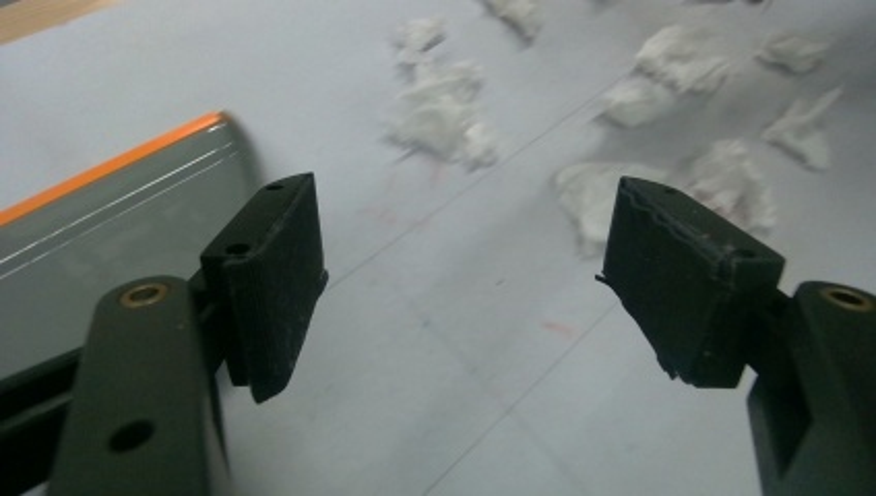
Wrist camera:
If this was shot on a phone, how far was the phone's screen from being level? Around 30°
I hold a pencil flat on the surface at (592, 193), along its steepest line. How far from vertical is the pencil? Around 77°
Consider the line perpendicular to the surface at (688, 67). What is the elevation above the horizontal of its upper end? Around 87°
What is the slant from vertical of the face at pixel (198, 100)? Around 90°
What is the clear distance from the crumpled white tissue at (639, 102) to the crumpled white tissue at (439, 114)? Around 6 cm
